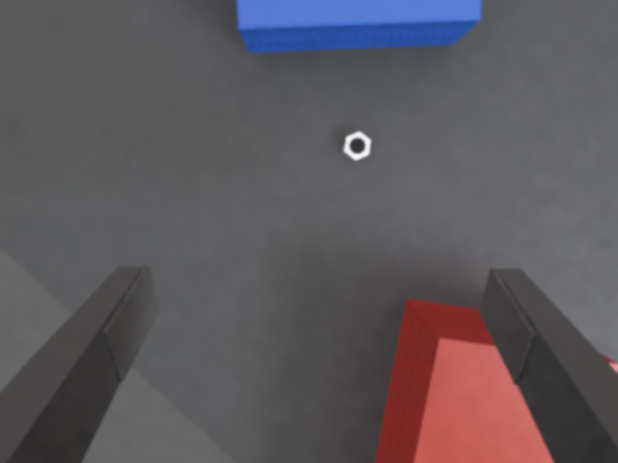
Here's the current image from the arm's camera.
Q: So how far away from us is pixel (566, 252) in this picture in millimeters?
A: 180
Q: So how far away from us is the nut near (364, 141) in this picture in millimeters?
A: 168
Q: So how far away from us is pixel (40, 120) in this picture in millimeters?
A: 171
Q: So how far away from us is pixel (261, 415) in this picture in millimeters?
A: 188
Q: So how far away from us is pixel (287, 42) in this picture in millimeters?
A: 156
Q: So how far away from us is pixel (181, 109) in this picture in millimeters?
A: 171
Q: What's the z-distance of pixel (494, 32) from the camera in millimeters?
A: 168
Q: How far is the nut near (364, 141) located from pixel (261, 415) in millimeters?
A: 128
